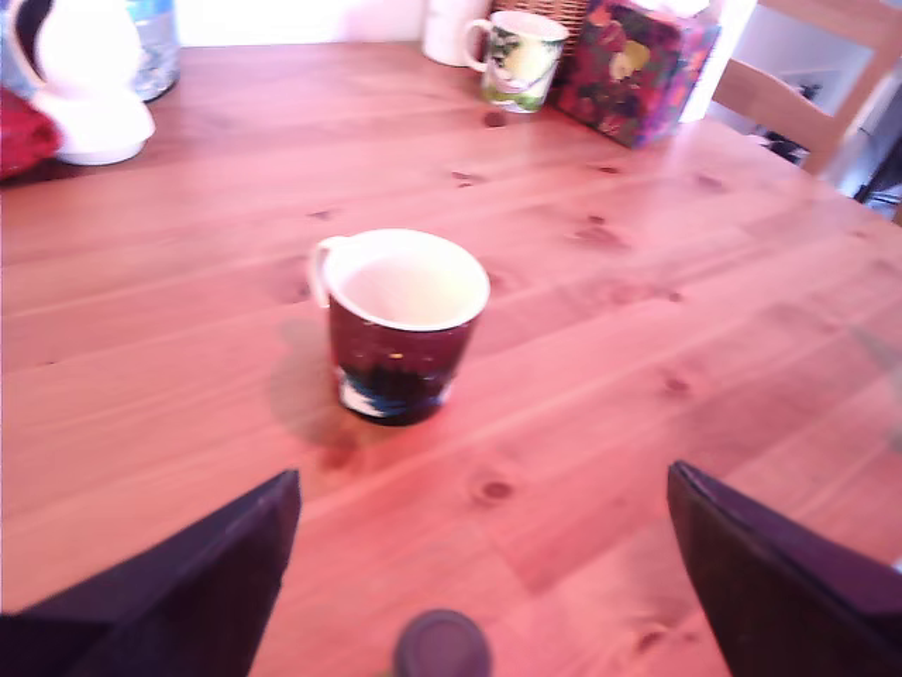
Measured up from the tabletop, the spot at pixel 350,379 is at 0.03m.
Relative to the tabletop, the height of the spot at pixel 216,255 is 0.00m.
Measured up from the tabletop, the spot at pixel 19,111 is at 0.04m.
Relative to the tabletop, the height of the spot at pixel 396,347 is 0.07m.
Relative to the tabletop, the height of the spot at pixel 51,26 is 0.10m.
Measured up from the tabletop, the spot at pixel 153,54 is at 0.05m.
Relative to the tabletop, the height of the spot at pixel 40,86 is 0.06m.
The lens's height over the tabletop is 0.27m.
